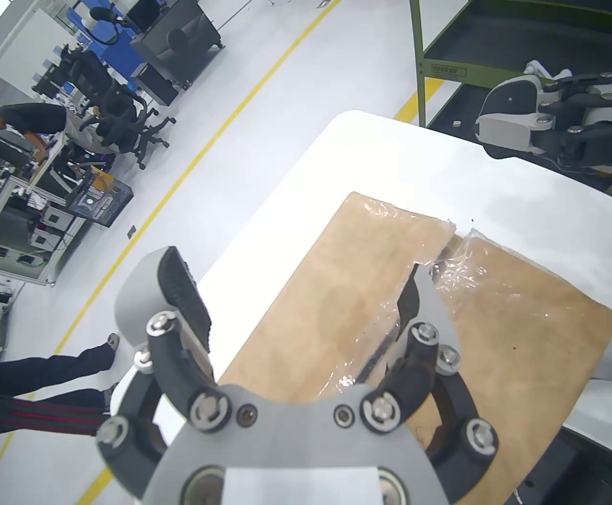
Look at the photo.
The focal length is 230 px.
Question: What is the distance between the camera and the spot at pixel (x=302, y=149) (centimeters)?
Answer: 143

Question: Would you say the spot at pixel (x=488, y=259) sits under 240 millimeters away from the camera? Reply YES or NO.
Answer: YES

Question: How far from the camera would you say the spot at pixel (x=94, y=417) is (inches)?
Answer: 49

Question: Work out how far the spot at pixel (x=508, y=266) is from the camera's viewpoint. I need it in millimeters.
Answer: 167

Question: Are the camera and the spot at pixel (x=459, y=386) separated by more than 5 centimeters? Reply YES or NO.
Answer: YES

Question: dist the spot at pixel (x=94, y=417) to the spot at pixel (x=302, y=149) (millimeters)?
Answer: 2048

